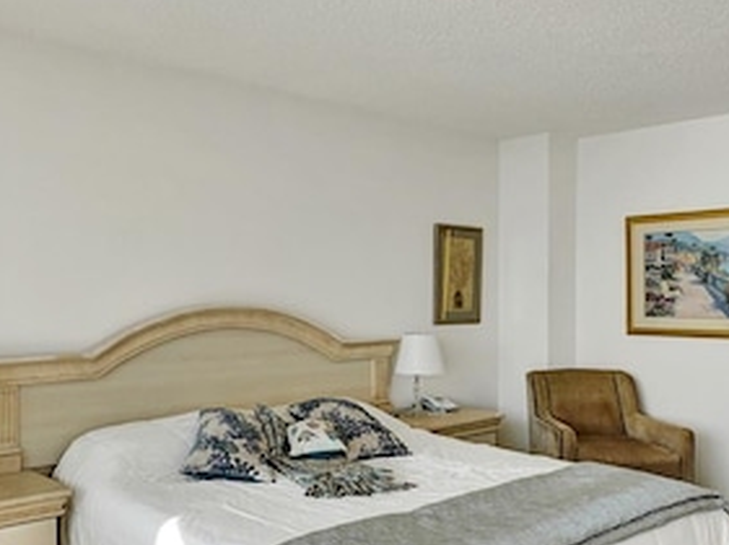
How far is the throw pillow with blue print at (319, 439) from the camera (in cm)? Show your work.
Edges: (287, 442), (343, 442)
Actual size ≈ 25.1 cm
Size in the image = 343 - 287 = 56 px
Focal length ≈ 760 px
Distance from the camera = focal length × actual size / size in the image = 760 × 25.1 / 56 = 340.6 cm
